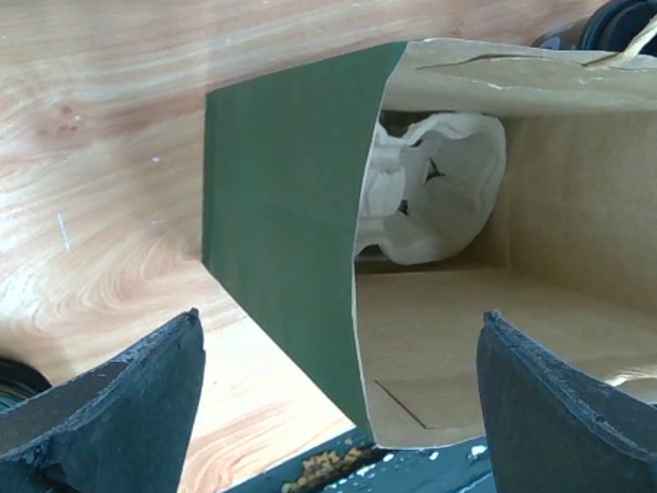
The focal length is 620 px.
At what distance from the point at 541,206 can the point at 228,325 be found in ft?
0.73

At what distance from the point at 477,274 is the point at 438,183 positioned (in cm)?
6.9

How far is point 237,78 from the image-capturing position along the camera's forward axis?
0.41 m

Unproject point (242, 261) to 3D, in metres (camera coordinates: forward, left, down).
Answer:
(0.293, 0.040, 0.007)

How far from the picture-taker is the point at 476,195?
440 millimetres

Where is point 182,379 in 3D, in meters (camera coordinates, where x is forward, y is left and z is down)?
(0.127, 0.030, 0.027)

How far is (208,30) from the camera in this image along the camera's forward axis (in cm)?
39.7

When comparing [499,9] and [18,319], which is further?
[499,9]

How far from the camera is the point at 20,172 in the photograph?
0.37 m

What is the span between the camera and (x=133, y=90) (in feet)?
1.27

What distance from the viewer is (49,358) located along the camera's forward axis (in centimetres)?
39.2

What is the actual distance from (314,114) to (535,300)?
209mm

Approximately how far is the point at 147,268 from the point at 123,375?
0.32 meters

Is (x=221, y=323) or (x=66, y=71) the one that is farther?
(x=221, y=323)

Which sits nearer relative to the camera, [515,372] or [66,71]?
[515,372]

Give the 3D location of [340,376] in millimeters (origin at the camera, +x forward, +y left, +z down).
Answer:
(179, -4, 38)

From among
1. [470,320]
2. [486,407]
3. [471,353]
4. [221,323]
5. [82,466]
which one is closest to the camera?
[82,466]

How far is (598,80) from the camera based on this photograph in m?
0.21

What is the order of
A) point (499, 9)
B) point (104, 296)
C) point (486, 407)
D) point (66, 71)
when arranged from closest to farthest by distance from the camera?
point (486, 407)
point (66, 71)
point (104, 296)
point (499, 9)

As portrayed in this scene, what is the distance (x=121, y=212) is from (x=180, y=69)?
97mm

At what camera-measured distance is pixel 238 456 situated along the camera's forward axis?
44.8cm

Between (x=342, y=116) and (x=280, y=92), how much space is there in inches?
2.79

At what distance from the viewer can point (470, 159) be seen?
16.89 inches
